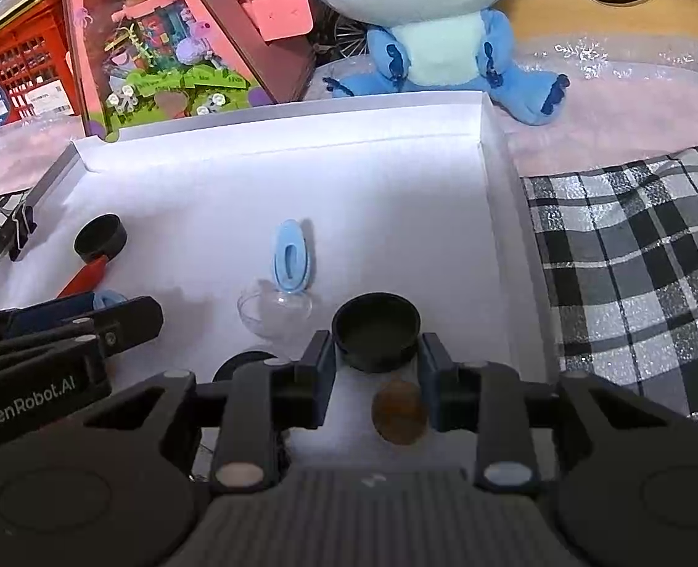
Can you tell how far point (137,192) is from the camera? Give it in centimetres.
Measured from the camera, point (137,192) is 27.5 cm away.

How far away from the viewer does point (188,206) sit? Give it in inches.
Relative to the camera, point (188,206) sits at a depth of 10.1 in.

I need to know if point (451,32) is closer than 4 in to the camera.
no

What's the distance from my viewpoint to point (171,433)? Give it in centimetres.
Relative to the camera, point (171,433) sits at a depth of 7.1 cm.

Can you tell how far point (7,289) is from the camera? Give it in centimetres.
The camera sees point (7,289) at a depth of 23.4 cm.

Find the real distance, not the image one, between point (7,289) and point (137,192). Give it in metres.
Measured in 3D, the distance from point (7,289) to point (137,192) is 0.110 m.

